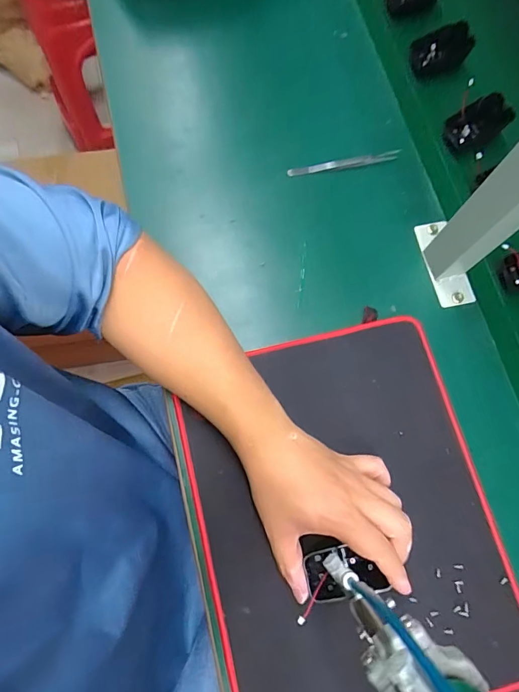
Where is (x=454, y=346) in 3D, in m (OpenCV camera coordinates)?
(0.216, 0.001, 0.446)

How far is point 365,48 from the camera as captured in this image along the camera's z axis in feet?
1.62

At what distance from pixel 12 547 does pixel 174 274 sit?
226mm

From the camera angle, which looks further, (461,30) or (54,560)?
(461,30)

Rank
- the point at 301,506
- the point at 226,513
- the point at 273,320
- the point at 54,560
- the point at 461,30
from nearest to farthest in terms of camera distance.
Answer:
1. the point at 54,560
2. the point at 301,506
3. the point at 226,513
4. the point at 273,320
5. the point at 461,30

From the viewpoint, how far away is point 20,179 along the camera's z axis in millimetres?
282

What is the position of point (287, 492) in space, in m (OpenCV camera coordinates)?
(0.022, 0.115, 0.317)

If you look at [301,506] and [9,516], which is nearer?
[9,516]

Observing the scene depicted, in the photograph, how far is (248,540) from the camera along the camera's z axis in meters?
0.37

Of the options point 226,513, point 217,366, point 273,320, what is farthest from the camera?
point 273,320

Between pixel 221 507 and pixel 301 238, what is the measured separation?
0.963ft

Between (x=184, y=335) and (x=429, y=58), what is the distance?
0.47 m

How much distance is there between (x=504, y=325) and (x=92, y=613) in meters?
0.45

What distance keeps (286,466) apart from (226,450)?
0.252 ft

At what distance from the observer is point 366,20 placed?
500 mm

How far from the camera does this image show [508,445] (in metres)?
0.42

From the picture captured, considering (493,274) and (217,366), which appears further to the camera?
(493,274)

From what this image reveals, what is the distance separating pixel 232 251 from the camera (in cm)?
44.1

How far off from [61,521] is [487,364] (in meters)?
0.42

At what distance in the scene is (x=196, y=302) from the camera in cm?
35.5

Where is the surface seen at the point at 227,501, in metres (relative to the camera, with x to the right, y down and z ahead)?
(-0.031, 0.148, 0.382)

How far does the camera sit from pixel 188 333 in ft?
1.14

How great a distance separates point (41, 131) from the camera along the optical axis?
127.8cm
